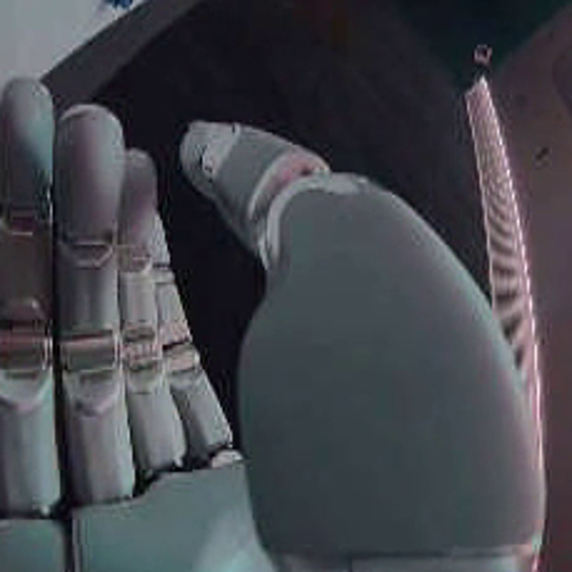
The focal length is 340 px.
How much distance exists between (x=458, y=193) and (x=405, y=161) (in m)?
0.500

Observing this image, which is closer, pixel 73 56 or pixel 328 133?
pixel 73 56

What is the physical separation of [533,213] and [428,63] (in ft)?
3.962

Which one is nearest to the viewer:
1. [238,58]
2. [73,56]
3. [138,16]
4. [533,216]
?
[73,56]

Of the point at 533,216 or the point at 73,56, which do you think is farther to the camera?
the point at 533,216

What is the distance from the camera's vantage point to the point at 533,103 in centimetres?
172.4

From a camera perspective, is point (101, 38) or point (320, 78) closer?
point (101, 38)

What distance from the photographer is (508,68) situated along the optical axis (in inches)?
81.97

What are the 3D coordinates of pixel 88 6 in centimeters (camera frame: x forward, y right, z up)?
(20.2, -15.4, 18.2)

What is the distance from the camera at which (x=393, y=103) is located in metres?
1.604

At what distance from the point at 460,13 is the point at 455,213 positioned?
1516mm

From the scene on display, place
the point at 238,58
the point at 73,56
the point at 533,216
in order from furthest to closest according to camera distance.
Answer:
1. the point at 533,216
2. the point at 238,58
3. the point at 73,56

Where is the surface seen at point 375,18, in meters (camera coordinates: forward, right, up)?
(1.835, 0.603, 1.337)

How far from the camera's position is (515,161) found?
5.646 ft

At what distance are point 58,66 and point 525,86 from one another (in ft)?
8.651

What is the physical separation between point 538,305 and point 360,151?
94.8cm

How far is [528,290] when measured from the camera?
1.333m

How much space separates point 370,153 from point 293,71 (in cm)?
42.0

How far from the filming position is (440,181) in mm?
1680

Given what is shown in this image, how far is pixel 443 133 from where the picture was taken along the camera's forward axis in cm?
189.2

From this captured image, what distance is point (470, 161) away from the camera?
205.4 centimetres

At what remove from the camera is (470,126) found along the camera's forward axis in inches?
89.88

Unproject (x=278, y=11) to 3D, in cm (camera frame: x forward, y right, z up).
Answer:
(127.0, -0.9, 95.5)
